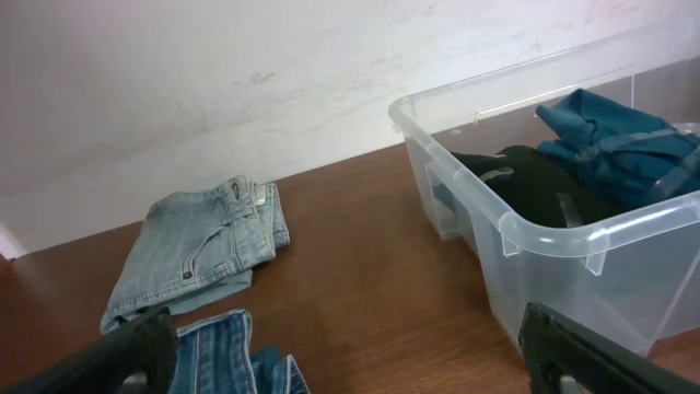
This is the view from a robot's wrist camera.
(1) Would cropping away the right half of this picture keep the jeans at <214, 230> in view?
A) no
B) yes
Solution: B
(2) To reach the jeans at <214, 230> from the image centre, should the gripper move away from or towards the image's right edge?
A) towards
B) away from
Solution: B
